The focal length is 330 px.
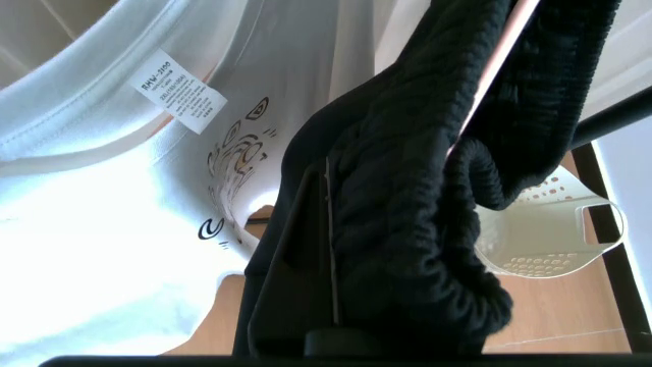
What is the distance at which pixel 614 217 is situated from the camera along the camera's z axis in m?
0.969

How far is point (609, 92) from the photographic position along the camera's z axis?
89.1 centimetres

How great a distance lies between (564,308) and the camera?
1208 millimetres

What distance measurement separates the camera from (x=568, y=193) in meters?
0.993

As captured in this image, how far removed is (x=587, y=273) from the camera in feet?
4.134

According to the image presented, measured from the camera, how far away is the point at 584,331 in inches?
46.66
